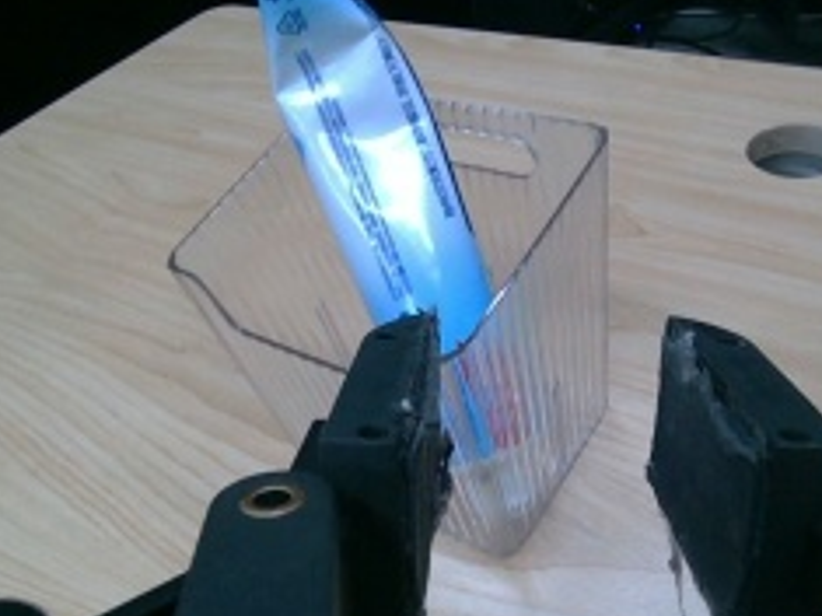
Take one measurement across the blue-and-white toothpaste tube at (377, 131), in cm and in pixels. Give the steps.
Physical span ≈ 4.2 cm
Endpoints: (307, 162), (429, 109)
Span in pixels = sqrt((429 - 307)^2 + (162 - 109)^2) = 133 px
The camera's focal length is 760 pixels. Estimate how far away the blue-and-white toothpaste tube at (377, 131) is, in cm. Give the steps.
Depth = focal length * physical span / span in pixels = 760 * 4.2 / 133 = 24.0 cm
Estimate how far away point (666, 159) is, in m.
0.401
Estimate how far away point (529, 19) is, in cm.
156.1
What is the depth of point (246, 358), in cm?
24.5
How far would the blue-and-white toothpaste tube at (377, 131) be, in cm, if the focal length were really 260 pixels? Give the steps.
Depth = focal length * physical span / span in pixels = 260 * 4.2 / 133 = 8.2 cm
